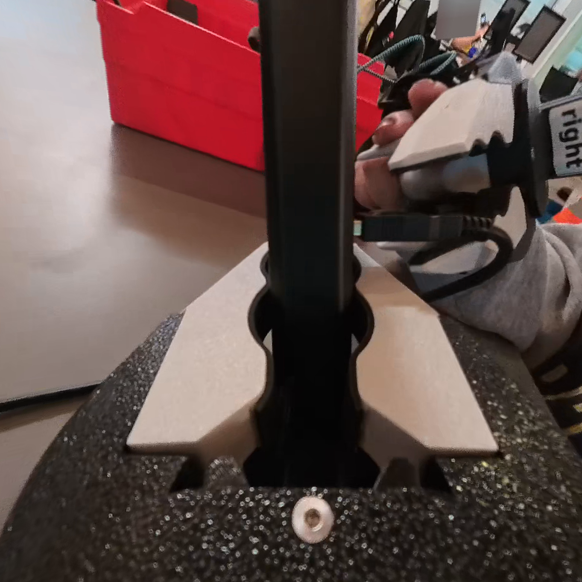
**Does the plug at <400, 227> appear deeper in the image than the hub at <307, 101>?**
Yes.

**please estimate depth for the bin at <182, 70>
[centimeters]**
27.3 cm.

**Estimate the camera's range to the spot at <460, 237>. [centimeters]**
11.3 cm.

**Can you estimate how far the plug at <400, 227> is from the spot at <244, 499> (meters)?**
0.080 m.

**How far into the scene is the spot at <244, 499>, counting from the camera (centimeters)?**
5.3 cm.

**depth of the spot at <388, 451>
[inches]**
2.7 in.

